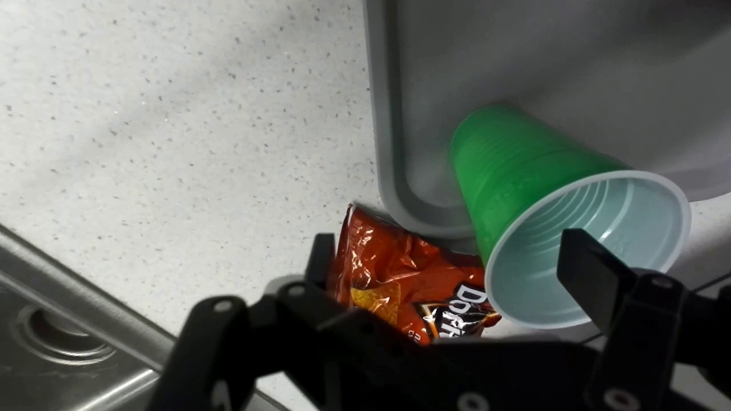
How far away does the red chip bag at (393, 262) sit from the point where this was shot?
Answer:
289 mm
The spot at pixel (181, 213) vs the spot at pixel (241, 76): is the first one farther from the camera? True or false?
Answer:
true
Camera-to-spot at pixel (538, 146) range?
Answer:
198 mm
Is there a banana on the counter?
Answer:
No, no banana is visible.
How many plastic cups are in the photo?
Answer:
There is one plastic cup.
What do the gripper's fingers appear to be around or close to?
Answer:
The fingers are around or close to a chip bag and a cup, but it isn't clear that they are gripping either one.
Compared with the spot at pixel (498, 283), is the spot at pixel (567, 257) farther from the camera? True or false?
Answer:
false
